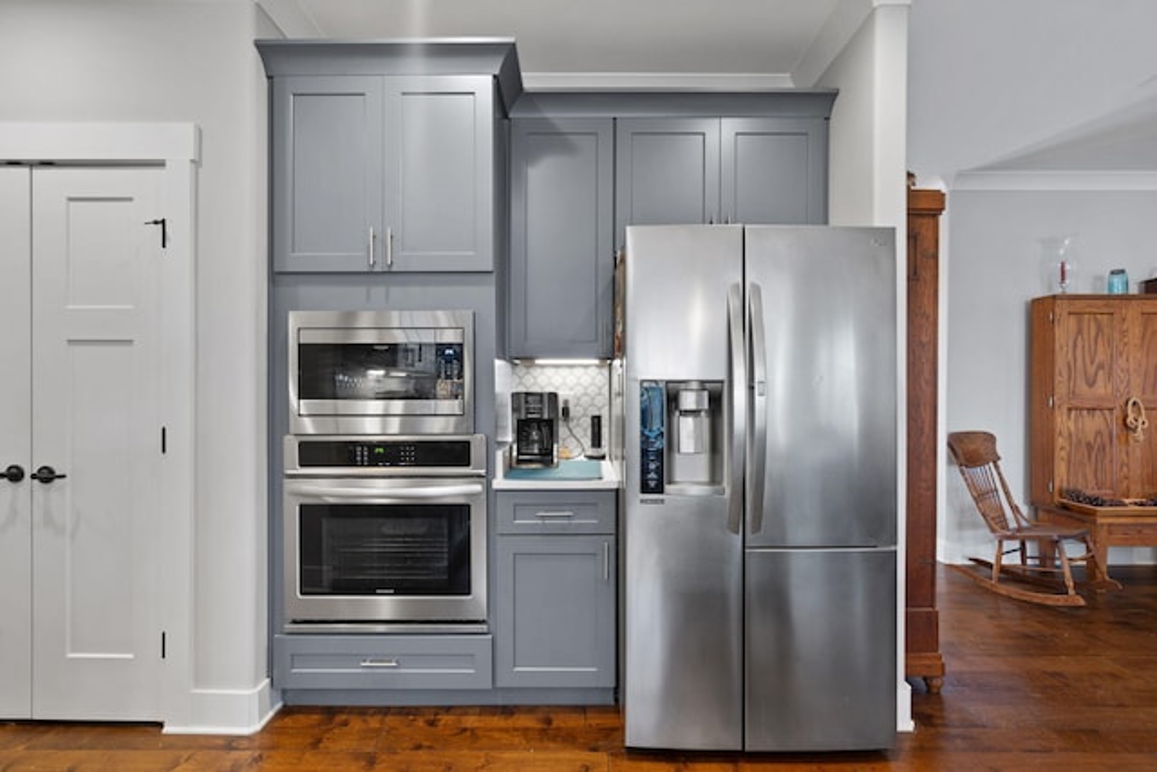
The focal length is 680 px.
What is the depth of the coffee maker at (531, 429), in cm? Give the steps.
Edge pixels: (534, 391), (534, 466)
True size ≈ 34.0 cm
Size in pixels = 466 − 391 = 75 px
Depth = focal length × true size / size in pixels = 680 × 34.0 / 75 = 308.3 cm
